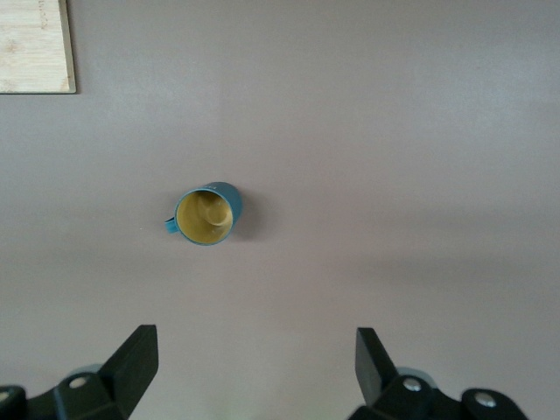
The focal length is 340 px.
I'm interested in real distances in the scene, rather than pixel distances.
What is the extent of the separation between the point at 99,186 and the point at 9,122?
0.571 feet

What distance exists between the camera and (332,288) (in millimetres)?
583

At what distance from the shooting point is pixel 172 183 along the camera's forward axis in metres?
0.556

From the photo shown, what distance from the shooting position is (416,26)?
0.486 m

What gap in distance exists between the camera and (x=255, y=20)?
495 millimetres

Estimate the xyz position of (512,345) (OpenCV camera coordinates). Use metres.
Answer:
(0.405, 0.236, 0.590)

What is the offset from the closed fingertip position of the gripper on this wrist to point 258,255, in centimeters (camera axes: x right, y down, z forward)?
(-2.9, 1.4, 41.2)

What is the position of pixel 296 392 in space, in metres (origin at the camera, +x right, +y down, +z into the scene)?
(0.026, 0.341, 0.634)

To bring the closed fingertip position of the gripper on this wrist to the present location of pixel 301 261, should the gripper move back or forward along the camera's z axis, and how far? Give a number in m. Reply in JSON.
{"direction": "forward", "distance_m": 0.411}

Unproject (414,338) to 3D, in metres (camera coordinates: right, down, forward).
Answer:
(0.234, 0.225, 0.596)

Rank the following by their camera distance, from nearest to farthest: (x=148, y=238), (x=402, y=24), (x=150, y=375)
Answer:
1. (x=150, y=375)
2. (x=402, y=24)
3. (x=148, y=238)

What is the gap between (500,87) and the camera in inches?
19.63

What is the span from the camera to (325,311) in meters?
0.594

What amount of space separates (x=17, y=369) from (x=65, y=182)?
397 mm

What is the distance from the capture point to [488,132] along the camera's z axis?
0.513 metres

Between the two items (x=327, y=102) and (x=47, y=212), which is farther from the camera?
(x=47, y=212)

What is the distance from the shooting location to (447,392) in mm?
617

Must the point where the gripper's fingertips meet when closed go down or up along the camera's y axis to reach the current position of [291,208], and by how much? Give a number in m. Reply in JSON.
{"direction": "up", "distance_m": 0.064}

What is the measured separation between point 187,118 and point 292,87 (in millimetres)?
171

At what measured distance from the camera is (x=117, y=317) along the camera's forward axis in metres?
0.617

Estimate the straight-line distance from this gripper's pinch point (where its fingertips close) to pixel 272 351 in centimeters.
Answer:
49.3

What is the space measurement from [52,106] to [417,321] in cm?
70.8

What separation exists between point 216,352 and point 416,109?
0.538 m

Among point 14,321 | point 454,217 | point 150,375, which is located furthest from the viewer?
point 14,321

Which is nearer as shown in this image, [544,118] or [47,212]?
[544,118]

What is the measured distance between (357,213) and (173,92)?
1.142 feet

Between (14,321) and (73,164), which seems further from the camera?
(14,321)
